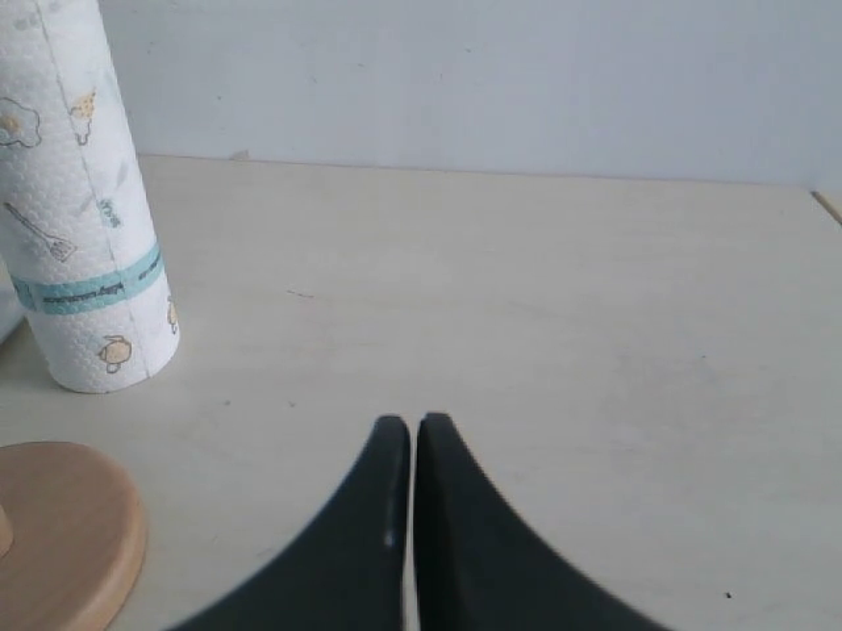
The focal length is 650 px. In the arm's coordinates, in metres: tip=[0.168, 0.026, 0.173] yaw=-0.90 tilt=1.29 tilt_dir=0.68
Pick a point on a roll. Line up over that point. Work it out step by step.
Roll: pixel (86, 212)
Where the gripper would land: below the image
Offset right in the image ≈ -0.176 m
Offset up in the image ≈ 0.227 m
Image right, in the arm's axes = (cos(yaw), sin(yaw)) = (cos(-0.90), sin(-0.90)) = (0.622, -0.783)
Image up, in the arm's axes = (-sin(yaw), cos(yaw)) = (0.783, 0.622)
Move = offset right · image right + offset up · image up = -0.176 · (0.622, -0.783) + 0.227 · (0.783, 0.622) = (0.068, 0.279) m
Target = tip + move = (0.168, 0.026) + (0.068, 0.279) = (0.236, 0.305) m
Distance to move = √(0.068² + 0.279²) = 0.287 m
Lined up to begin with (within 0.02 m)? 0.287 ≥ 0.02, so no
